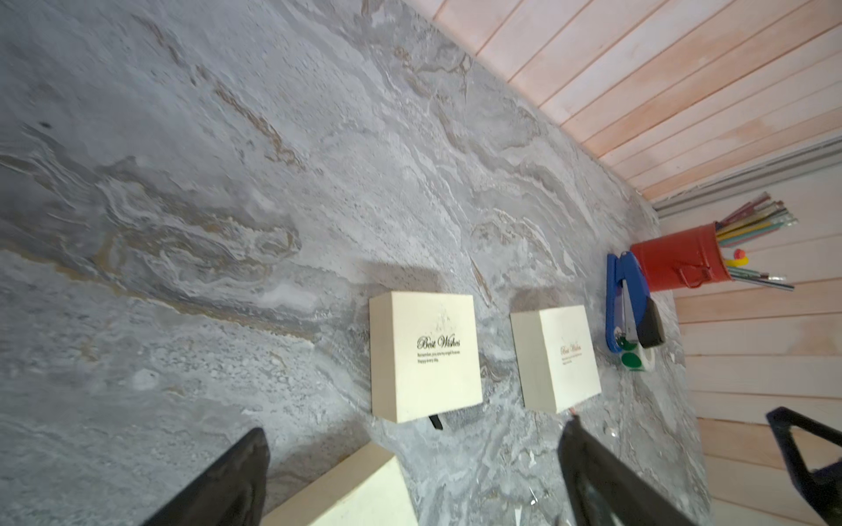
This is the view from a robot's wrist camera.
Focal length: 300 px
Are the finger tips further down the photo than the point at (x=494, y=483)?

No.

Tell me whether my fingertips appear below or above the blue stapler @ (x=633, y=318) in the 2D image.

The fingertips appear below the blue stapler @ (x=633, y=318) in the 2D image.

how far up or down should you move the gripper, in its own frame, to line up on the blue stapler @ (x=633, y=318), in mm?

You'd move 158mm down.

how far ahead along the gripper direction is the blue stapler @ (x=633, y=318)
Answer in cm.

Approx. 27.8cm.

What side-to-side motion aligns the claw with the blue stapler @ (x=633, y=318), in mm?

Close to 311mm right.

